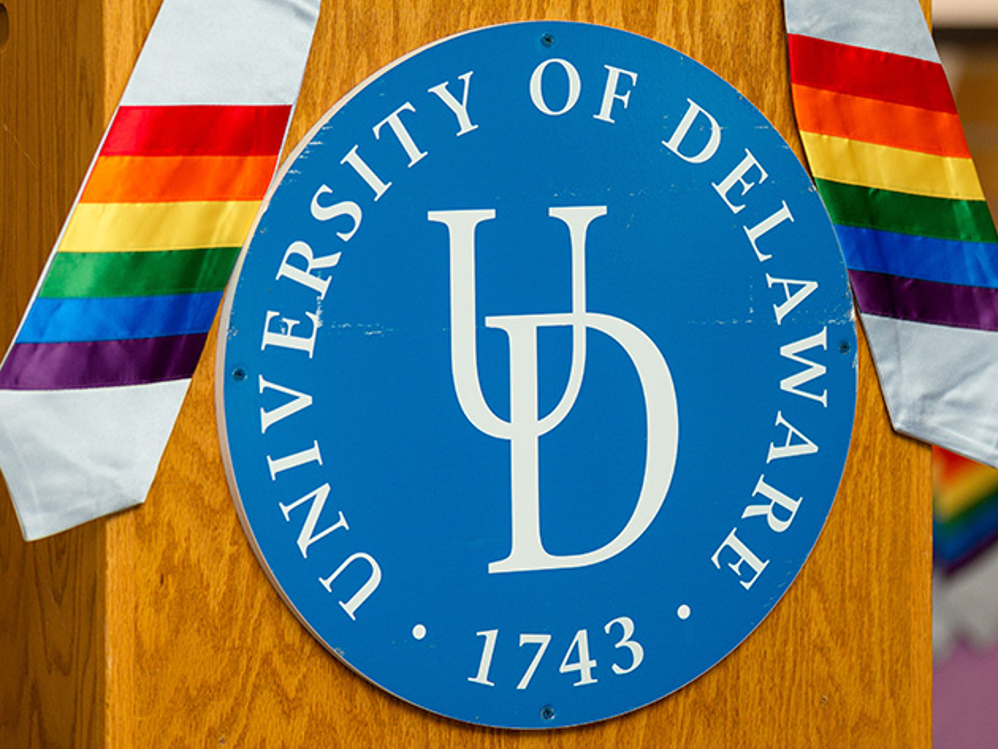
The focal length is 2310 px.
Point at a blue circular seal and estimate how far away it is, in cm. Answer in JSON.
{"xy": [537, 376], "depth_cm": 146.0}
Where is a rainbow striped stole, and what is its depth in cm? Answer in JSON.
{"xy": [160, 216], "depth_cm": 138.2}
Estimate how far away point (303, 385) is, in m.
1.403
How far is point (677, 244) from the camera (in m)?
1.485
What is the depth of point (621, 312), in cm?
147.6
